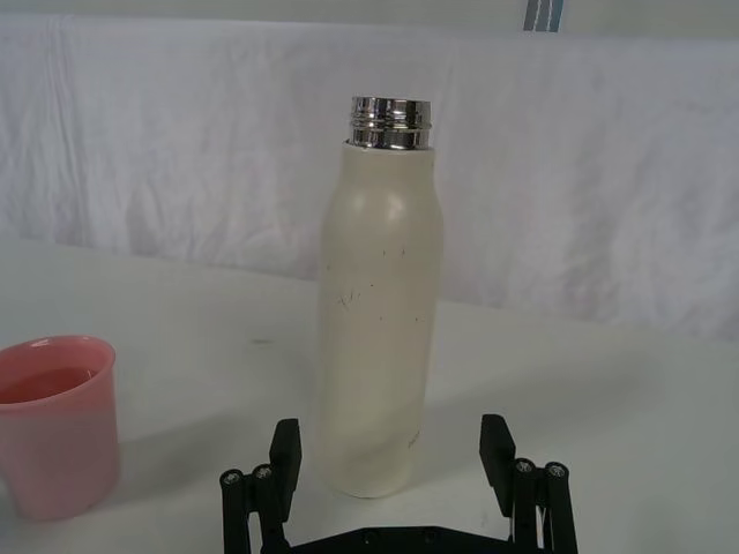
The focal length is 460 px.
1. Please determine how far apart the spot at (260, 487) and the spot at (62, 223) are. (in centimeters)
I'd say 74.5 centimeters.
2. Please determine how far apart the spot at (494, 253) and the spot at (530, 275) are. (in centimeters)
I'd say 5.5 centimeters.
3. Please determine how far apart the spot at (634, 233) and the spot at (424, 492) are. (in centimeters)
I'd say 43.0 centimeters.
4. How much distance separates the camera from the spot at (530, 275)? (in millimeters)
Around 588 millimeters.
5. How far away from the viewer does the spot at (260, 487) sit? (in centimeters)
14.3 centimeters from the camera.
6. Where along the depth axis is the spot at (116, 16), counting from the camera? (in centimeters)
I'd estimate 58.9 centimeters.
